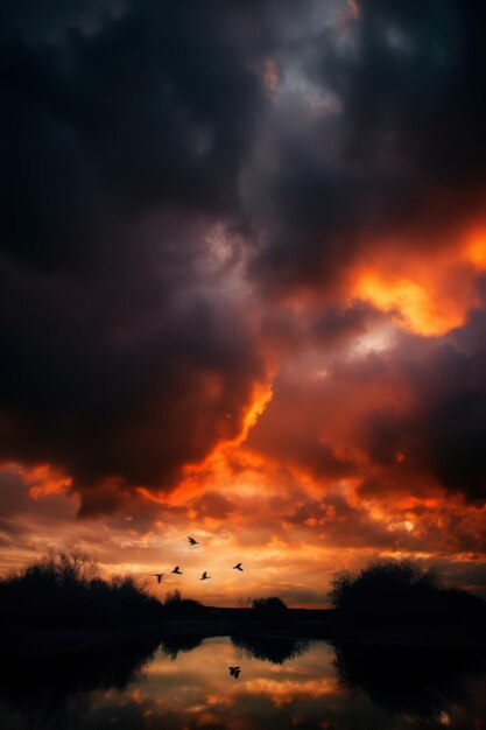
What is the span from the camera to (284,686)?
32812mm

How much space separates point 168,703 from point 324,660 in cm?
2765

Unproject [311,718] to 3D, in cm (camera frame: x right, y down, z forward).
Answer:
(334, 1717, 2316)

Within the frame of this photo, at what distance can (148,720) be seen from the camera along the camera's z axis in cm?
2244

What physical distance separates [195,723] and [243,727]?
7.22 ft

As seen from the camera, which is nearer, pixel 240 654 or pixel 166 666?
pixel 166 666

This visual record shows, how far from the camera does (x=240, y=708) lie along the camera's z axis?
25422mm

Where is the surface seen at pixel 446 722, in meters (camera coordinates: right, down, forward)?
(9.69, 16.97, 22.66)

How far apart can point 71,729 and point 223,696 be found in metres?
10.6

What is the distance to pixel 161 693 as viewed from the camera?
29609 mm

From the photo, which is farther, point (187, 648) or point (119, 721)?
point (187, 648)

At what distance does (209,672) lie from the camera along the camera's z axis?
3922cm

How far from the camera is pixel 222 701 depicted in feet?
89.6

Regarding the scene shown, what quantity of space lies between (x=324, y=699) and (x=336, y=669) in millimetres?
14741

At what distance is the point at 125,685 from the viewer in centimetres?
3238

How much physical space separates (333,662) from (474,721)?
2603cm

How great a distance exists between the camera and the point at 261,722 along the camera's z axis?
73.0ft

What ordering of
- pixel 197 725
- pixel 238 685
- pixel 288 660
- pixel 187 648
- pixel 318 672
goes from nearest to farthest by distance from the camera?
pixel 197 725, pixel 238 685, pixel 318 672, pixel 288 660, pixel 187 648

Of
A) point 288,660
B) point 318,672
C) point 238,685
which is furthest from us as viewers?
point 288,660

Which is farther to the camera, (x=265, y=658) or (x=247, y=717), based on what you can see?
(x=265, y=658)

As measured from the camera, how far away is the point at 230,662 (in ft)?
153

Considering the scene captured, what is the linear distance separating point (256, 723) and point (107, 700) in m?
10.3

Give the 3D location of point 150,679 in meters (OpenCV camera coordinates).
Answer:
(-6.83, 23.32, 35.41)
